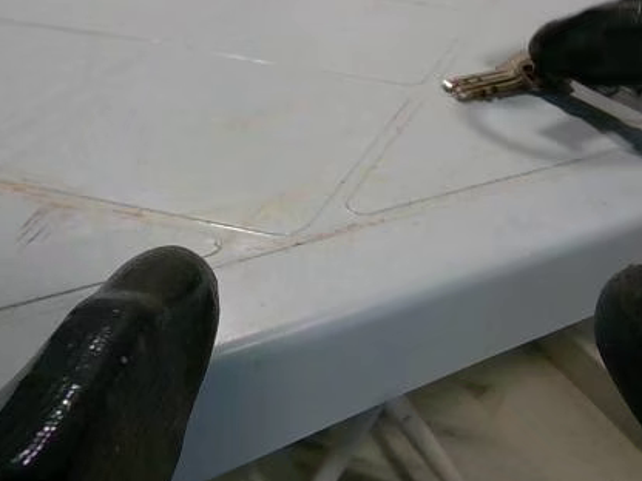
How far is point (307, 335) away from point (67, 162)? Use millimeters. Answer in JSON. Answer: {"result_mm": 99}
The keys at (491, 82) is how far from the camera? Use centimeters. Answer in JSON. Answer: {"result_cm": 24.5}
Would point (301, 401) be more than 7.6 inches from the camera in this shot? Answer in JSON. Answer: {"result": false}
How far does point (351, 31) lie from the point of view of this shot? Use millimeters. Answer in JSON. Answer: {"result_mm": 294}
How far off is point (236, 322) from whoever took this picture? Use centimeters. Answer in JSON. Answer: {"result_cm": 14.0}
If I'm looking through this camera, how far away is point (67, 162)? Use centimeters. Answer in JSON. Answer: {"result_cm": 19.0}
